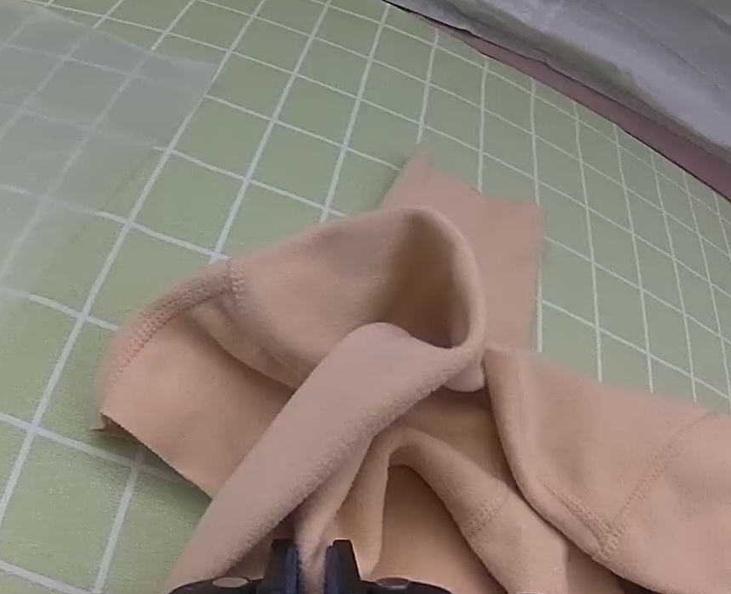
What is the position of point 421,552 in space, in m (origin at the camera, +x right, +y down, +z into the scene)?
(0.018, 0.076, 0.178)

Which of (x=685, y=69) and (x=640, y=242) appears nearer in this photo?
(x=640, y=242)

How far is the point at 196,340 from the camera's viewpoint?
186 mm

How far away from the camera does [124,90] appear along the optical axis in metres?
0.284

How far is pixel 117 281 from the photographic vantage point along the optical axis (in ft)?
0.742

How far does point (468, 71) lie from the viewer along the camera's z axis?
1.345 ft

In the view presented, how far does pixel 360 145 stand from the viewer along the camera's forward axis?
0.321 metres

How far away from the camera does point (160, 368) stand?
0.184 m

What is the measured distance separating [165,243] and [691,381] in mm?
288

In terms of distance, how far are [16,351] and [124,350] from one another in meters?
0.050

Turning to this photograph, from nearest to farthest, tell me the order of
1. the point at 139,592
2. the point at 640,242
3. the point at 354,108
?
the point at 139,592
the point at 354,108
the point at 640,242

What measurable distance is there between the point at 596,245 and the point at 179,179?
0.769 feet

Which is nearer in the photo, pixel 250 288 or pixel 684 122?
pixel 250 288

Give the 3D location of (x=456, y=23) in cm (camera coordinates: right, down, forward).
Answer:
(6.7, -19.8, 42.3)

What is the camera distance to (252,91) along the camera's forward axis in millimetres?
315

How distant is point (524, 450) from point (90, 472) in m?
0.137

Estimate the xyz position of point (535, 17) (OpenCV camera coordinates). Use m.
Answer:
(0.122, -0.203, 0.411)

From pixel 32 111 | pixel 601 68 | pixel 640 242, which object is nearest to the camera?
pixel 32 111

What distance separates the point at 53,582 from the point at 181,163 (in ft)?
0.598

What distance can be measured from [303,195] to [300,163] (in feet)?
0.070

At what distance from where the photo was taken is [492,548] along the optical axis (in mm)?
175

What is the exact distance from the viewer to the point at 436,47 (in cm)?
41.1

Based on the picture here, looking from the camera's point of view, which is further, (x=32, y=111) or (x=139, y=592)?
(x=32, y=111)
